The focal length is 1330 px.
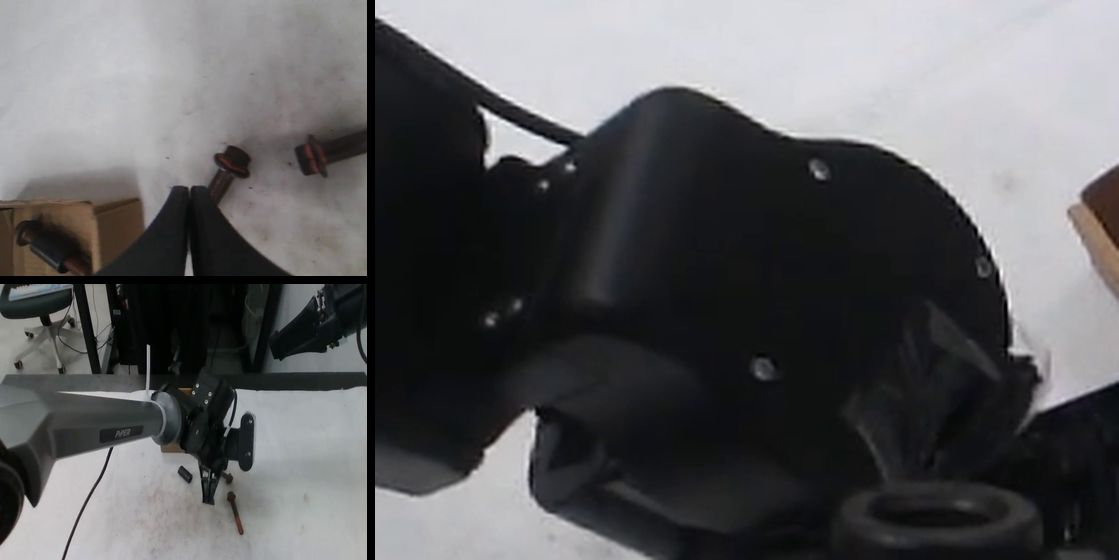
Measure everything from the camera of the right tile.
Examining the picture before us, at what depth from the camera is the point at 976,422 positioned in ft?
0.850

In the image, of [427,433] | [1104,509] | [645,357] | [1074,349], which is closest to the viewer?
[645,357]

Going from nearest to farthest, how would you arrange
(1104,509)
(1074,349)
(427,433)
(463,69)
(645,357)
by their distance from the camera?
(645,357) < (427,433) < (1104,509) < (1074,349) < (463,69)

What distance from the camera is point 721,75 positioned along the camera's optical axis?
0.570 m

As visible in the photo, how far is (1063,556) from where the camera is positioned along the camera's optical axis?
0.110 metres

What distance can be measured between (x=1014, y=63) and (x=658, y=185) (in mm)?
331

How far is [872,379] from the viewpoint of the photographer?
23.8 centimetres

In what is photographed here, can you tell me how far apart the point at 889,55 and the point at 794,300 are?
1.096ft

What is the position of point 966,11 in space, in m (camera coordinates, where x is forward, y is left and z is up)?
(0.541, -0.090, 0.111)

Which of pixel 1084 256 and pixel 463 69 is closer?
pixel 1084 256

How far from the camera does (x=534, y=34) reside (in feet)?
2.035

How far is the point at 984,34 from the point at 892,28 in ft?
0.133

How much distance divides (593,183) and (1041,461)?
0.121 meters

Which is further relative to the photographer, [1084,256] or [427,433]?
[1084,256]

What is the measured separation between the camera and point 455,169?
0.797ft

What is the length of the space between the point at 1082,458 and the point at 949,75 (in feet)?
0.909

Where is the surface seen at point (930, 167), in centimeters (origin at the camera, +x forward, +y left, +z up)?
(51.0, -7.1, 4.4)

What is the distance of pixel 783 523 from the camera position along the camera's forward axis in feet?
0.811

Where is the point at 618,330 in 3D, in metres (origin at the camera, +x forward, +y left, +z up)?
(0.210, 0.020, -0.008)

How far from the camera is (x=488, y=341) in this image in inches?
9.14

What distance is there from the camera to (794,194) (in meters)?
0.231

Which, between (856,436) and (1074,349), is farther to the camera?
(1074,349)

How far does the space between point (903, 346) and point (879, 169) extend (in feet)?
0.108
